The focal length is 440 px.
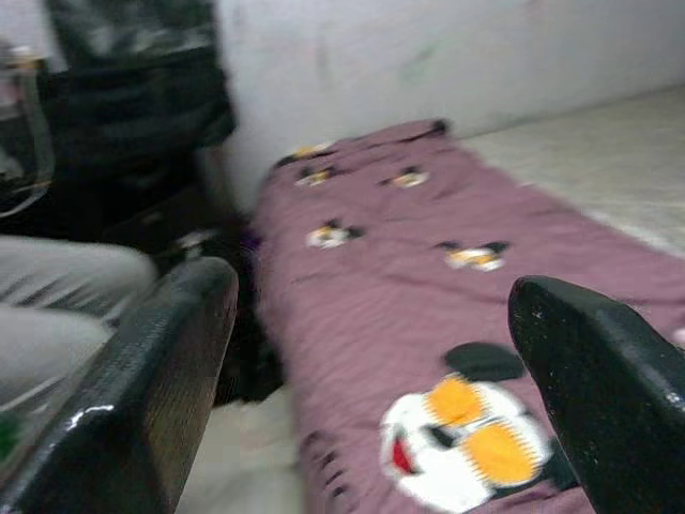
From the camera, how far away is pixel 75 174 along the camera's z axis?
0.968m

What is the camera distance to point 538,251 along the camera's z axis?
782 millimetres

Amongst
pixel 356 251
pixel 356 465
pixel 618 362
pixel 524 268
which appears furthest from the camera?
pixel 356 251

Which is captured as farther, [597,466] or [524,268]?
[524,268]

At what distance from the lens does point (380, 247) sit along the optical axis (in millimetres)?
893

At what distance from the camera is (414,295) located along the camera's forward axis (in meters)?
0.733

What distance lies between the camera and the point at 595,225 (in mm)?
828

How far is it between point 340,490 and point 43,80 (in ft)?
3.239

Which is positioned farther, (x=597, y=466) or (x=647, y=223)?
(x=647, y=223)

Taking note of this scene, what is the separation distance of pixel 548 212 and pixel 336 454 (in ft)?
2.156

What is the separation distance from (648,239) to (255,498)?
3.013ft

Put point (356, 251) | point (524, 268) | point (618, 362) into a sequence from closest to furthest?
point (618, 362) < point (524, 268) < point (356, 251)

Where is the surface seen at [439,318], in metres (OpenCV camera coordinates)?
(0.143, 0.096, 0.664)

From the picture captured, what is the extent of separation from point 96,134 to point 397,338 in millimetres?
799

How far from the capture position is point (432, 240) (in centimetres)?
88.1

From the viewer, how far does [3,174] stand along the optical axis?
1.086 meters

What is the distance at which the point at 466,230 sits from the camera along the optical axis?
889 millimetres

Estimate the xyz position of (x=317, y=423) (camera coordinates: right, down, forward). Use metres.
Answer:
(-0.037, 0.217, 0.561)

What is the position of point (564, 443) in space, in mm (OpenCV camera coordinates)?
(40, 35, 80)

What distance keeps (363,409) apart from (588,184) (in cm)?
82.5

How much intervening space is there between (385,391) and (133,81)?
0.842 m

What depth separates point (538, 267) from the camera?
0.739 m

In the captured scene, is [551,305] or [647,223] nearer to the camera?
[551,305]
